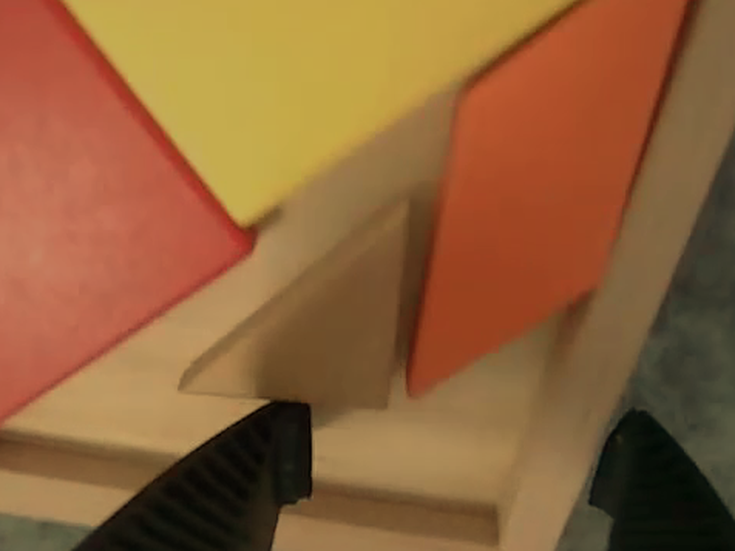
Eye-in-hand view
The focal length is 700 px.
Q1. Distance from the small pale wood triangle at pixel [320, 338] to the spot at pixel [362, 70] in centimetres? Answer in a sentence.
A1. The Euclidean distance from the spot at pixel [362, 70] to the small pale wood triangle at pixel [320, 338] measures 4.4 cm.

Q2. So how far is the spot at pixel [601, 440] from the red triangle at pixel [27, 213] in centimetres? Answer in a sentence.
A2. From the spot at pixel [601, 440] to the red triangle at pixel [27, 213] it is 10.3 cm.

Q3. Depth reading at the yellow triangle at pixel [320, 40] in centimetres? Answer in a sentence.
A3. From where the picture was taken, the yellow triangle at pixel [320, 40] is about 9.5 cm away.

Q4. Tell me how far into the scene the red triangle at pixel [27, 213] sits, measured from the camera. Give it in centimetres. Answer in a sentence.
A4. In camera coordinates, the red triangle at pixel [27, 213] has a depth of 10.5 cm.

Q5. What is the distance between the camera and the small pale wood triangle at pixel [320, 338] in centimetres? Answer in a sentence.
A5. The camera is separated from the small pale wood triangle at pixel [320, 338] by 11.6 cm.

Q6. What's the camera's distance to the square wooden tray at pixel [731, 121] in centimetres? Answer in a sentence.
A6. The picture puts the square wooden tray at pixel [731, 121] at a depth of 10.0 cm.

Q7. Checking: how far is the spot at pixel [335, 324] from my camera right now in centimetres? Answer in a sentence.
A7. The spot at pixel [335, 324] is at a depth of 11.4 cm.

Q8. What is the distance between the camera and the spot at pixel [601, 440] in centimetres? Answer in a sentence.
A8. The camera is separated from the spot at pixel [601, 440] by 12.6 cm.

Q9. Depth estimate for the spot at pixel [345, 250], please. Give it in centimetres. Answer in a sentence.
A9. In this image, the depth of the spot at pixel [345, 250] is roughly 11.1 cm.

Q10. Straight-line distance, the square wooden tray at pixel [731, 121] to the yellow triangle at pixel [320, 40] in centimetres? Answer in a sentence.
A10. The real-world distance between the square wooden tray at pixel [731, 121] and the yellow triangle at pixel [320, 40] is approximately 5.8 cm.

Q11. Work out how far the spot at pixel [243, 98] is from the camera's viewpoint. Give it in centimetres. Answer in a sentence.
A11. Measured from the camera, the spot at pixel [243, 98] is 9.8 cm away.

